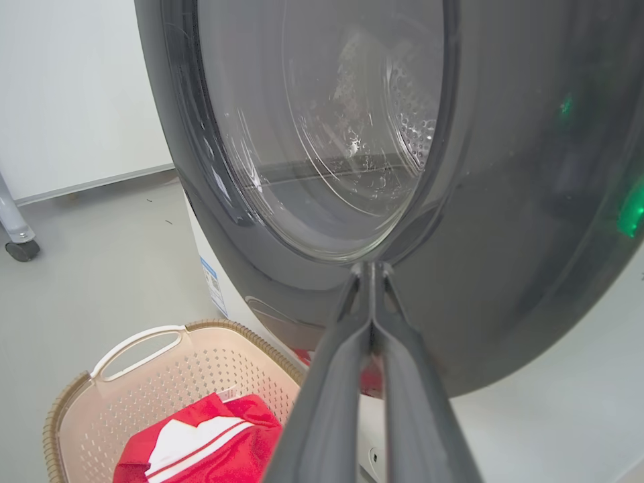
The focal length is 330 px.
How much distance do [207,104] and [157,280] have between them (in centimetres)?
51.9

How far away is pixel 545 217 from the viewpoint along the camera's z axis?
4.47 inches

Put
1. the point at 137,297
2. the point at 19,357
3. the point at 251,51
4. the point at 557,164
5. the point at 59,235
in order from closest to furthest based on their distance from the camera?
the point at 557,164 → the point at 251,51 → the point at 19,357 → the point at 137,297 → the point at 59,235

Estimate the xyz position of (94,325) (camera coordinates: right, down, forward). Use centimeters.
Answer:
(-42.3, 15.8, 64.3)

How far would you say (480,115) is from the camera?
0.126 metres

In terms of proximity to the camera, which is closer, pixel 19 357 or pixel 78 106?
pixel 19 357

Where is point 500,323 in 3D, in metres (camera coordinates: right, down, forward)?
(0.078, 0.036, 0.135)

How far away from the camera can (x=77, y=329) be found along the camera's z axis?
634 mm

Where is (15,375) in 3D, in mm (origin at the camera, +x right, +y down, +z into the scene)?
(-480, 210, 533)

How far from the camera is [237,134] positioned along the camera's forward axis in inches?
14.58

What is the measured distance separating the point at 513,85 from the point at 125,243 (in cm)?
95.8

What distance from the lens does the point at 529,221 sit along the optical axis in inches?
4.63

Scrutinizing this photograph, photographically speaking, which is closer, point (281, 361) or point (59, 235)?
point (281, 361)

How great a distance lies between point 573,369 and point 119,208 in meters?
1.164

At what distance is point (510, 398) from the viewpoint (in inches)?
7.19

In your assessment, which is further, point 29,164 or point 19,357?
point 29,164

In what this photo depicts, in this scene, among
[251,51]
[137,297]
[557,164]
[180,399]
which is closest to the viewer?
[557,164]

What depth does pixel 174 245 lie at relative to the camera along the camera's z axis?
2.878 ft

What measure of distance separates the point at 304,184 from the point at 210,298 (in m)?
0.451

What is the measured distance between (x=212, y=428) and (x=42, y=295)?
1.937ft

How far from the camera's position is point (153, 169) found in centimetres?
99.8

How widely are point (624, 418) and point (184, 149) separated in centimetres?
43.3

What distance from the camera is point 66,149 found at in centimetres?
85.9
